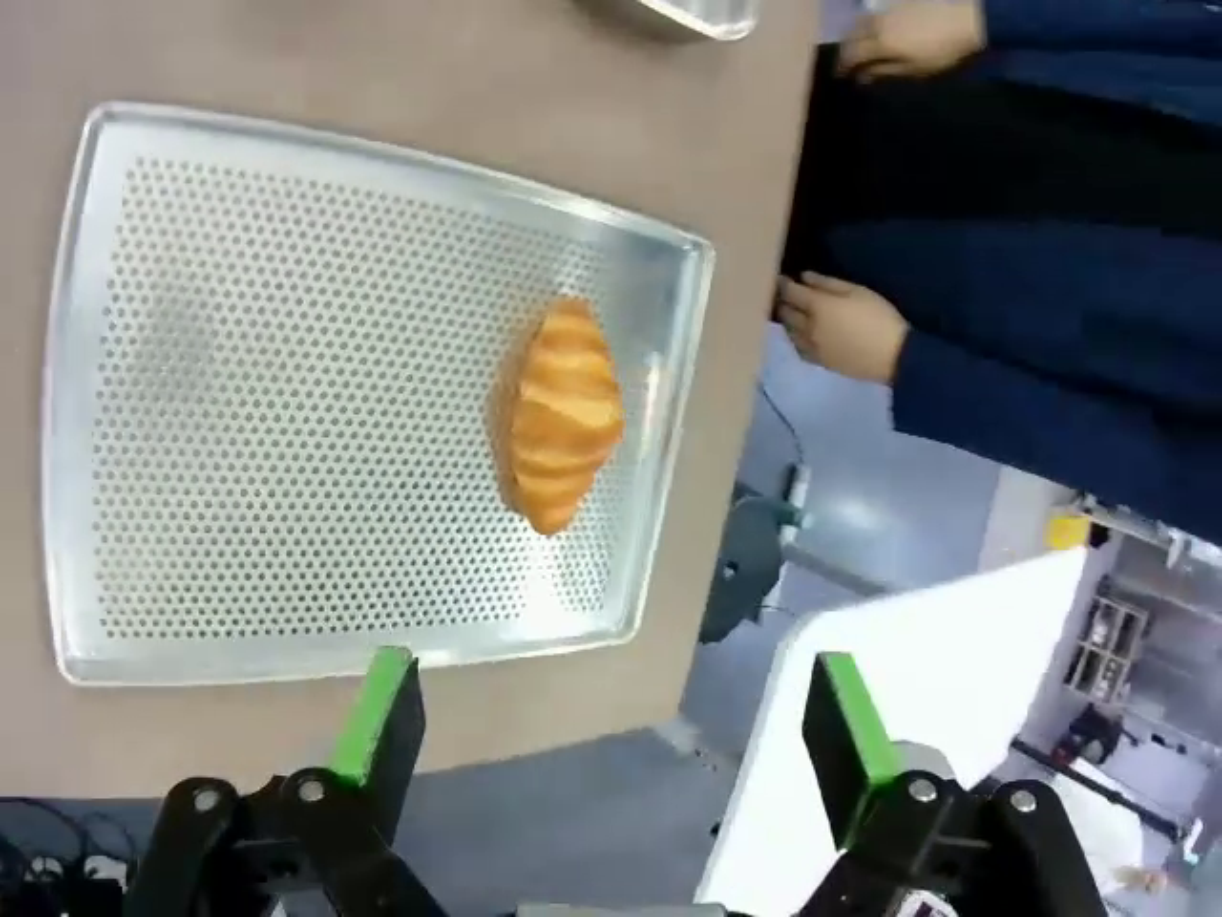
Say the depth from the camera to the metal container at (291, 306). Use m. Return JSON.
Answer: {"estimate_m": 0.332}
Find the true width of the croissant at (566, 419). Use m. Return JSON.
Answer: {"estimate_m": 0.066}
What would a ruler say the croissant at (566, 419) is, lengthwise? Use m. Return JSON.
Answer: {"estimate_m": 0.144}
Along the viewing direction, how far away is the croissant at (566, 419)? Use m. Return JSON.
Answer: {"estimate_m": 0.395}
